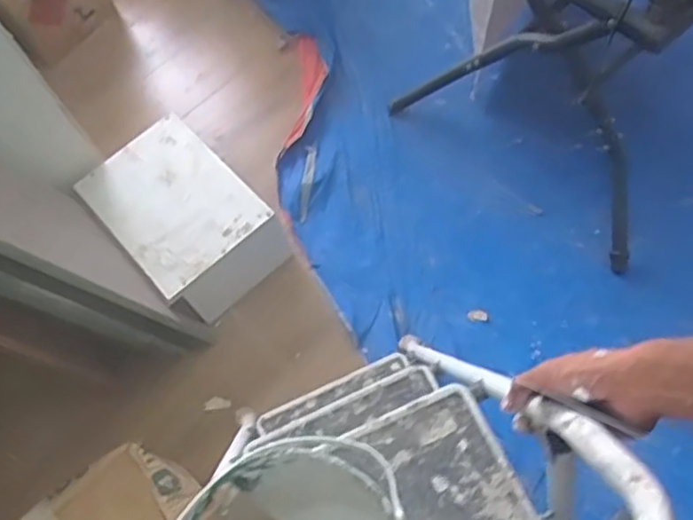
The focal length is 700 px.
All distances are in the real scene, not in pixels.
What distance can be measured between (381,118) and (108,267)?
78.8 cm

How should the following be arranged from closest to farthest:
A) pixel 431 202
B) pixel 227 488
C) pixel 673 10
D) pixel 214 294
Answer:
1. pixel 227 488
2. pixel 673 10
3. pixel 214 294
4. pixel 431 202

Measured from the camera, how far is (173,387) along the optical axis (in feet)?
4.91

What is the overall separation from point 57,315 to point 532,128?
1.15 m

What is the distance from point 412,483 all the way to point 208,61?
1.47 meters

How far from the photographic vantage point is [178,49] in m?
2.04

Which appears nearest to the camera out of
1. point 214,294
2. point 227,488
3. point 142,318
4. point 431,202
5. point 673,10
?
point 227,488

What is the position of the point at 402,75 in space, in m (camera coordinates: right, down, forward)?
(0.148, -0.488, 1.855)

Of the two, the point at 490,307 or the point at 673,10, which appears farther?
the point at 490,307

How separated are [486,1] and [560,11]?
324 mm

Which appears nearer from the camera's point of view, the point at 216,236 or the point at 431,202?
the point at 216,236

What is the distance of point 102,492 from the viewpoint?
114.3 cm

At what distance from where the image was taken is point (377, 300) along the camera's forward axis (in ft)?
5.20

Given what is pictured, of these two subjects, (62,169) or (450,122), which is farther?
(450,122)

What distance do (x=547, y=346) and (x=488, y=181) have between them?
0.42 meters

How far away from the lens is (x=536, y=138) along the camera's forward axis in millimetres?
1715

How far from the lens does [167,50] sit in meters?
2.08

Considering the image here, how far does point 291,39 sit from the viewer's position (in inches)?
77.63

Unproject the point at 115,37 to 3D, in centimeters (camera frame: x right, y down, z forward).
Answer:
(-69.7, -67.2, 211.4)

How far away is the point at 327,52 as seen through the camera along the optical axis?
1873mm

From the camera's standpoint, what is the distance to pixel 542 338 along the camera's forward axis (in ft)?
4.89

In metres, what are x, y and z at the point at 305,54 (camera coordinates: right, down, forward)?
(-0.110, -0.554, 1.887)

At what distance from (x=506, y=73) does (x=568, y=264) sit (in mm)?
490
